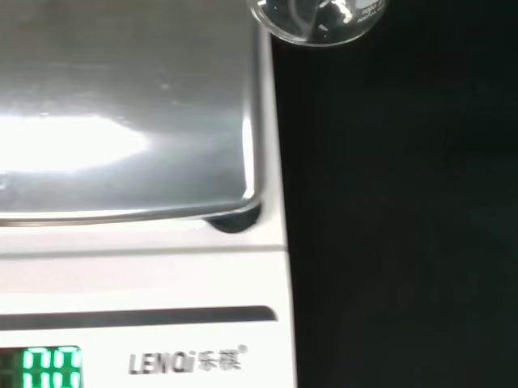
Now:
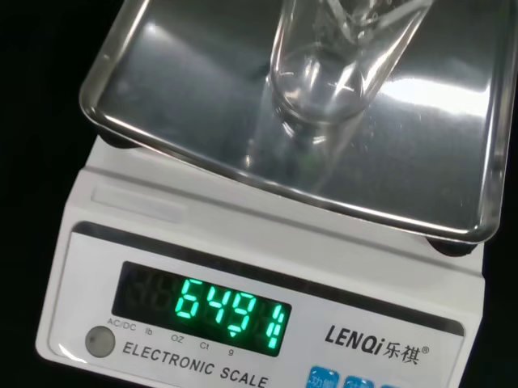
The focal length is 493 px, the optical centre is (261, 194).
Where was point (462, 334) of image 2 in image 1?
[273, 317]
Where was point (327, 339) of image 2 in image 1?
[131, 372]
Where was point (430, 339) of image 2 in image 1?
[241, 334]
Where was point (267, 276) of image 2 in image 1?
[42, 322]
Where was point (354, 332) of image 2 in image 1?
[158, 354]
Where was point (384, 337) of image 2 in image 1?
[192, 349]
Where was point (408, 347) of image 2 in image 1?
[222, 352]
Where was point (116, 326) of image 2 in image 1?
out of view
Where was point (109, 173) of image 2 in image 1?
out of view
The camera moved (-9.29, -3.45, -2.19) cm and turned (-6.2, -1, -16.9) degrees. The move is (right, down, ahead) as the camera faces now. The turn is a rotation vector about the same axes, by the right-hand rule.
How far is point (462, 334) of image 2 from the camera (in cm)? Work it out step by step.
Same point in image 1: (273, 317)
Lens distortion: small
Without the rotation = (273, 317) rotated by (6.2, 1, 16.9) degrees = (253, 262)
Shift in x = 253 - 462 = -209 px
Pixels from centre = 253 - 261 = -8 px
Depth = (focal length × move right - pixels from centre × move ahead) / shift = (493 × (-9.29) - (-8) × (-2.19)) / (-209) = (-4579.97 - 17.52) / (-209) = -4597.49 / (-209) = 22.0 cm
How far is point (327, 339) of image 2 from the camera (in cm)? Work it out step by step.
Same point in image 1: (131, 372)
Lens distortion: small
Without the rotation = (131, 372) rotated by (6.2, 1, 16.9) degrees = (107, 272)
Shift in x = 107 - 327 = -220 px
Pixels from centre = 107 - 261 = -154 px
Depth = (focal length × move right - pixels from centre × move ahead) / shift = (493 × (-9.29) - (-154) × (-2.19)) / (-220) = (-4579.97 - 337.26) / (-220) = -4917.23 / (-220) = 22.4 cm
